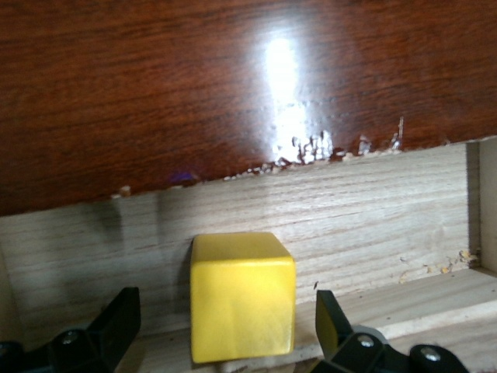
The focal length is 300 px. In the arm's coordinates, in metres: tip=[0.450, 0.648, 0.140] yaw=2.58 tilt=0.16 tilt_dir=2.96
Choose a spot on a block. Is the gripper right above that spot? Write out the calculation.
Block: pixel (242, 295)
Where the gripper would land: (230, 297)
Gap right in the picture ≈ 0.004 m
Gap up in the picture ≈ 0.011 m
Picture right, in the arm's axes = (cos(yaw), sin(yaw)) = (cos(2.58), sin(2.58)) = (-0.846, 0.533)
Picture up, in the arm's axes = (-sin(yaw), cos(yaw)) = (-0.533, -0.846)
Move = gap right × picture right + gap up × picture up = 0.004 × (-0.846, 0.533) + 0.011 × (-0.533, -0.846) = (-0.009, -0.007) m
Goal = tip + move = (0.450, 0.648) + (-0.009, -0.007) = (0.441, 0.641) m
Length of the move = √((-0.009)² + (-0.007)²) = 0.011 m
Lined up (within 0.02 m)? 0.011 < 0.02, so yes
